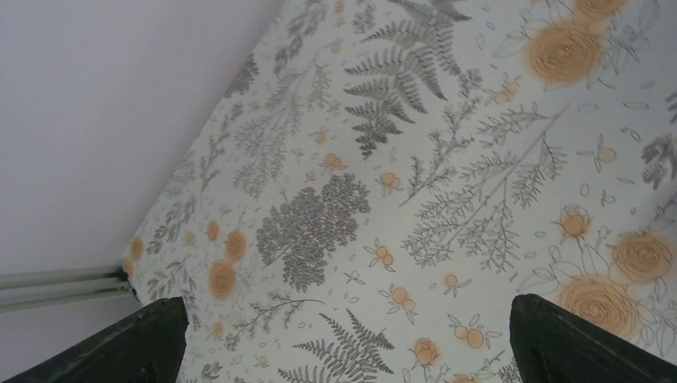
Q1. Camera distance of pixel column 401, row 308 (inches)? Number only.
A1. 10.7

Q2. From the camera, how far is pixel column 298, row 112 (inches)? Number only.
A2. 13.5

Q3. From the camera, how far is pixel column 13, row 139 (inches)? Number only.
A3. 11.9

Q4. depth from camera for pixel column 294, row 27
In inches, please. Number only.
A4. 14.1

